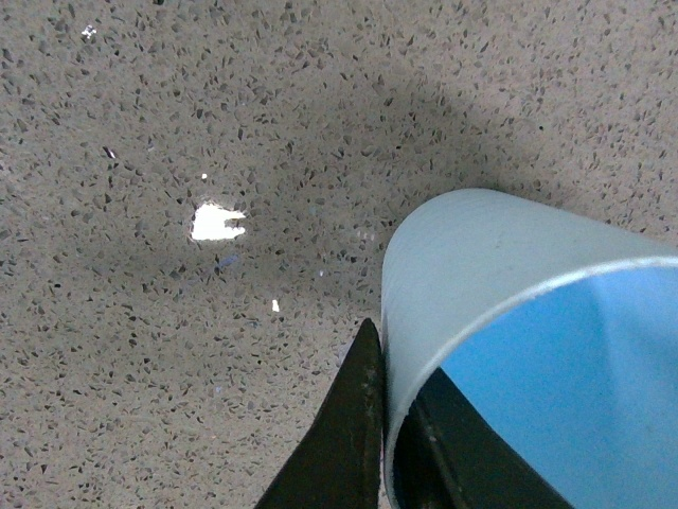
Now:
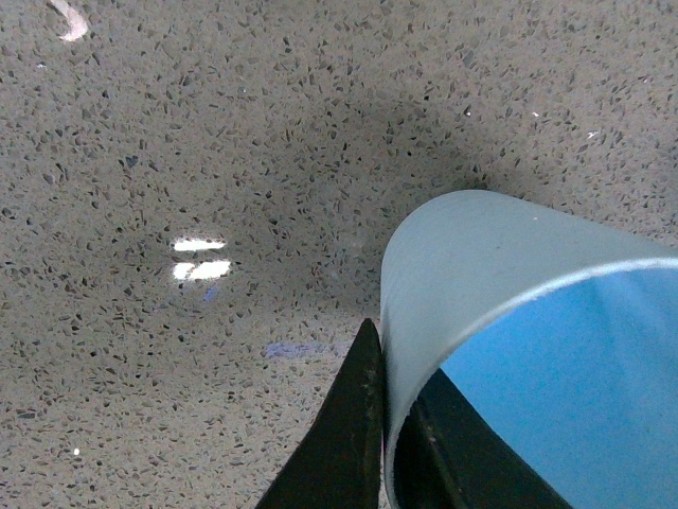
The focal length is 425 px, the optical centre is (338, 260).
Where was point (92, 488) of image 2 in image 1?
hidden
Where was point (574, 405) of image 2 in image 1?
moved
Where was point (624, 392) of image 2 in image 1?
moved
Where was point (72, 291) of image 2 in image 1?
hidden
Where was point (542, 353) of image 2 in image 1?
moved
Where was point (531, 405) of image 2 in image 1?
moved
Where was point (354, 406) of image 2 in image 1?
on the gripper
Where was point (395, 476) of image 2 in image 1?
on the gripper
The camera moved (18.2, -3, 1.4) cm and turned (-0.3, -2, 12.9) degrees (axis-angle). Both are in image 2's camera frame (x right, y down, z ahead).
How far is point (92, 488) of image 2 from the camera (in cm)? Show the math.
Match in image 1: hidden, so can't triangulate
Estimated depth ≈ 16.4 cm
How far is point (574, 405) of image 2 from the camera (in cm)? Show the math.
Match in image 1: it moved, so can't triangulate
Estimated depth ≈ 12.2 cm
